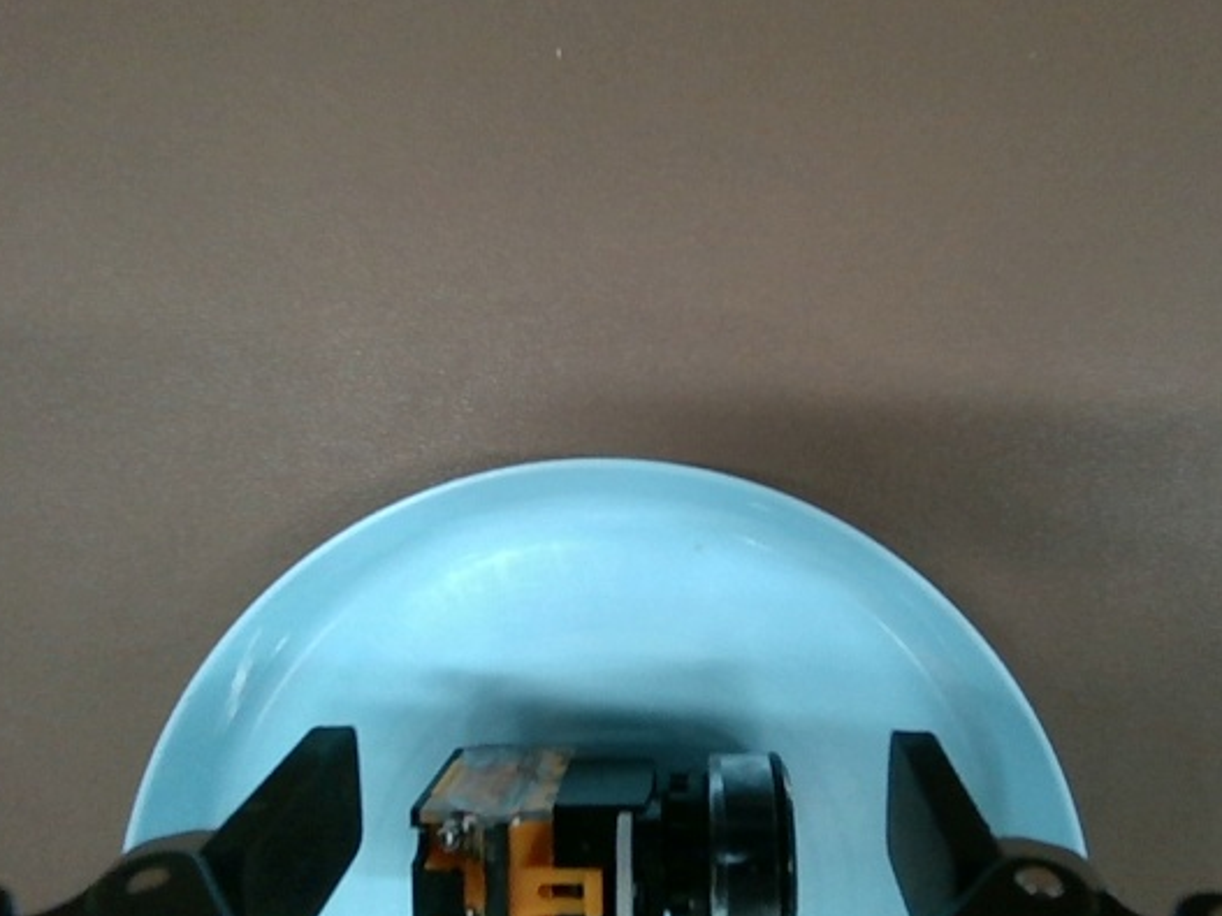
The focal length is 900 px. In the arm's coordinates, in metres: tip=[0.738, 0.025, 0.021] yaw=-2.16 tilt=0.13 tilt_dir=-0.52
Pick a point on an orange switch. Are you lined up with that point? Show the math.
Orange switch: pixel (604, 861)
Going straight down, the gripper lands at: (623, 781)
Offset right in the image ≈ -0.003 m
Offset up in the image ≈ -0.010 m
Image right, in the arm's axes = (cos(yaw), sin(yaw)) = (cos(-2.16), sin(-2.16)) = (-0.556, -0.831)
Image up, in the arm's axes = (-sin(yaw), cos(yaw)) = (0.831, -0.556)
Move = offset right × image right + offset up × image up = -0.003 × (-0.556, -0.831) + (-0.010) × (0.831, -0.556) = (-0.007, 0.008) m
Goal = tip + move = (0.738, 0.025) + (-0.007, 0.008) = (0.731, 0.033) m
Distance to move = √((-0.007)² + 0.008²) = 0.011 m
Lined up (within 0.02 m)? 0.011 < 0.02, so yes
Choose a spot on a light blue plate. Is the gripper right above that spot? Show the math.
Light blue plate: pixel (604, 571)
Going straight down, the gripper lands at: (623, 781)
Offset right in the image ≈ -0.004 m
Offset up in the image ≈ 0.037 m
Image right, in the arm's axes = (cos(yaw), sin(yaw)) = (cos(-2.16), sin(-2.16)) = (-0.556, -0.831)
Image up, in the arm's axes = (-sin(yaw), cos(yaw)) = (0.831, -0.556)
Move = offset right × image right + offset up × image up = -0.004 × (-0.556, -0.831) + 0.037 × (0.831, -0.556) = (0.033, -0.017) m
Goal = tip + move = (0.738, 0.025) + (0.033, -0.017) = (0.771, 0.008) m
Distance to move = √(0.033² + (-0.017)²) = 0.037 m
Lined up (within 0.02 m)? 0.037 ≥ 0.02, so no
